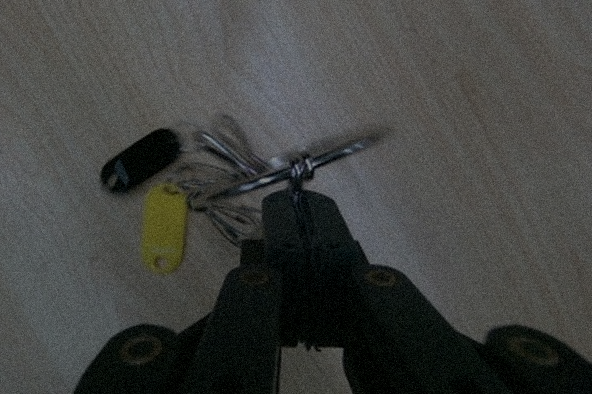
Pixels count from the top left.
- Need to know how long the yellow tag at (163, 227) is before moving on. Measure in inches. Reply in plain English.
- close to 1.8 inches
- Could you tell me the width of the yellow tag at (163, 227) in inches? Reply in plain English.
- About 0.9 inches, judging by the image.
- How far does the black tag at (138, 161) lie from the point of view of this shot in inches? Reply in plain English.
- Looks like 7.4 inches.
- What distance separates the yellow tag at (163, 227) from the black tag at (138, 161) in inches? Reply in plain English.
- Straight line: 1.5 inches.
